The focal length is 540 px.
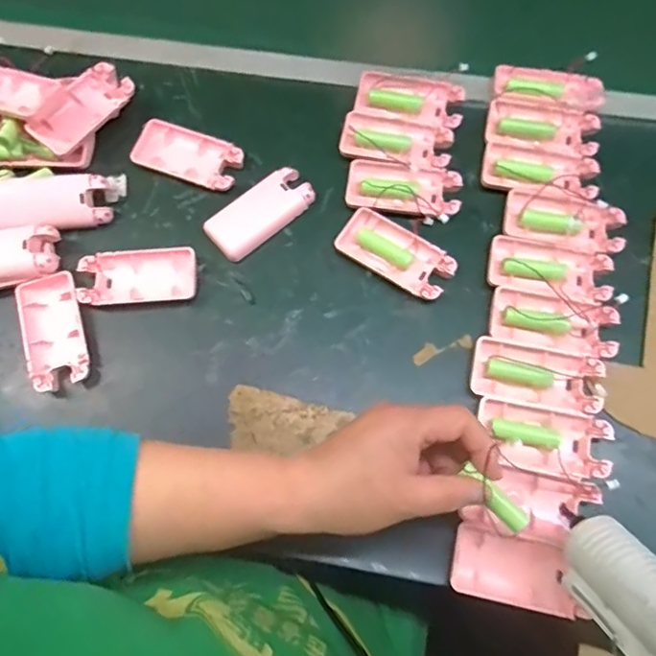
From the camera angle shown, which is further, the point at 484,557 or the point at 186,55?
the point at 186,55

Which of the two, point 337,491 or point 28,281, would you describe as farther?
point 28,281

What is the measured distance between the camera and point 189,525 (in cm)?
31.1

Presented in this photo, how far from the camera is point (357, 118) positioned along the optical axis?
0.481 meters

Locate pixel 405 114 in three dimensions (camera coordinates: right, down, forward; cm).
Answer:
(7.0, -19.4, 48.6)

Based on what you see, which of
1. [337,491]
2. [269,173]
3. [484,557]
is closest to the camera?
[337,491]

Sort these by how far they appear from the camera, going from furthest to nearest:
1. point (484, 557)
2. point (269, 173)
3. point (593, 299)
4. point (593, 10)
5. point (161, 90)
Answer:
1. point (593, 10)
2. point (161, 90)
3. point (269, 173)
4. point (593, 299)
5. point (484, 557)

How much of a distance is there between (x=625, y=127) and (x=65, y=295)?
1.650 ft

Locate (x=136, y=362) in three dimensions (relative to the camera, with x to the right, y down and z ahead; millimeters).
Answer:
(-154, 27, 432)

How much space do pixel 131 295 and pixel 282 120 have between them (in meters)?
0.208

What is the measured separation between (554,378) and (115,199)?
0.397 m

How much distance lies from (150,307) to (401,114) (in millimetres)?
280

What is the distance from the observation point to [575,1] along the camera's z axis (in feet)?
2.315

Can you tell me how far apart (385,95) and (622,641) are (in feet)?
1.445

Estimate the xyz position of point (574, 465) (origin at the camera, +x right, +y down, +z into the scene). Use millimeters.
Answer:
(179, 100, 390)

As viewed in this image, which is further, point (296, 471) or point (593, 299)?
point (593, 299)

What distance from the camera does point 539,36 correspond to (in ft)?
2.440

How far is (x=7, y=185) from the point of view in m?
0.459

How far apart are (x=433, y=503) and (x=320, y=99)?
1.196 feet

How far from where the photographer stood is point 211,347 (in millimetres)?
434

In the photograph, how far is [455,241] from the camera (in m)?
0.453

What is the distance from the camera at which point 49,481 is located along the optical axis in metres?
0.304

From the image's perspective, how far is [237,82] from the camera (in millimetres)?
507
